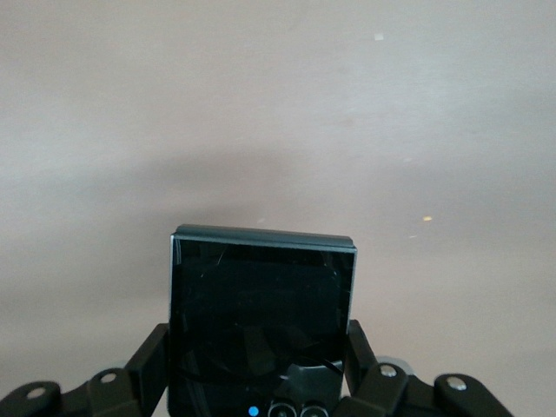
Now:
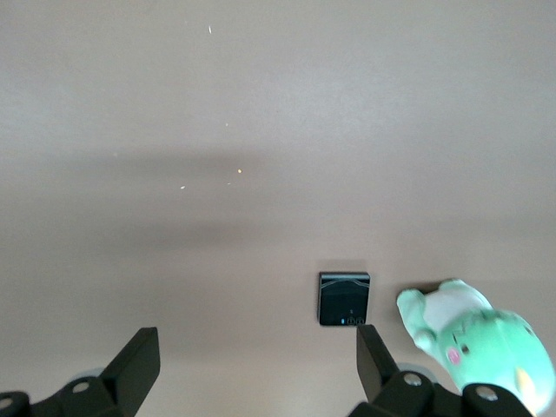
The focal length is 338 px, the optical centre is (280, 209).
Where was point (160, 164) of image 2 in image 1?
[321, 228]
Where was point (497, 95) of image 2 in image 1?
out of view
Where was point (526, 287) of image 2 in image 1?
out of view
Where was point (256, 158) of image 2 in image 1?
[449, 202]
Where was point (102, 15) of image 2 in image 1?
[233, 43]
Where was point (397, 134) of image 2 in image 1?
out of view
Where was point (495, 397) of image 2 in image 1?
on the gripper
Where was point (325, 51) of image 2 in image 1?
[542, 44]
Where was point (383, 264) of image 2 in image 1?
out of view
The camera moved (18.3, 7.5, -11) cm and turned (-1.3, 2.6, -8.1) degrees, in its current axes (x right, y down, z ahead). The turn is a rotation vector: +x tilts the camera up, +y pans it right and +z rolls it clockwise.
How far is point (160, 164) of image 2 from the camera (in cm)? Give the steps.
Same point in image 1: (321, 228)
Lens distortion: small
Without the rotation = (321, 228) rotated by (1.3, -2.6, 8.1) degrees = (303, 225)
Parallax in x = 303 - 160 = 143 px
Pixels from centre = 303 - 280 = 23 px
Depth = (focal length · move right - pixels from centre · move ahead) / parallax = (338 · 18.3 - 23 · (-11)) / 143 = (6185.4 - (-253)) / 143 = 6438.4 / 143 = 45.0 cm
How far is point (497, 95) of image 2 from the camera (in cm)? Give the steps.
Same point in image 1: out of view, so can't triangulate
Depth ≈ 42.8 cm
